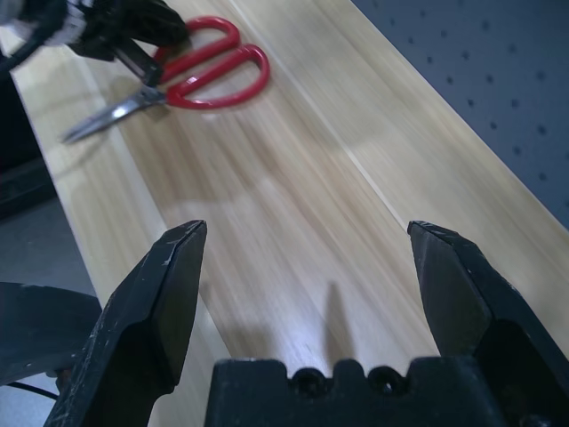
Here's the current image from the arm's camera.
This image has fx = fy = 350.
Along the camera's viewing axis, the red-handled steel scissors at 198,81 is 274 millimeters out.
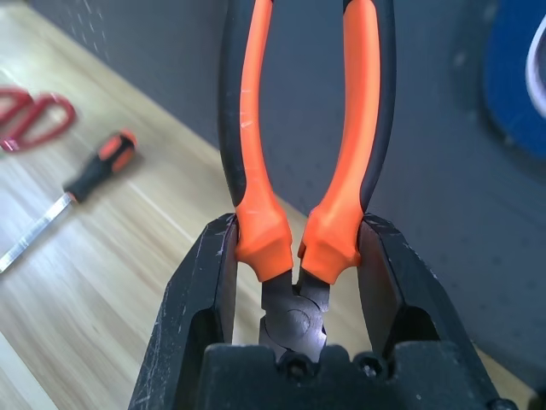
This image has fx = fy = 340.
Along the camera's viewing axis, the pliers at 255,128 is 106 millimeters out.
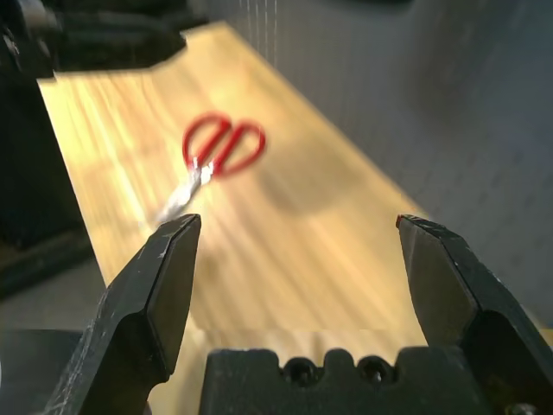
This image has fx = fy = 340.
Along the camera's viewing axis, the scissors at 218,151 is 382 millimeters out.
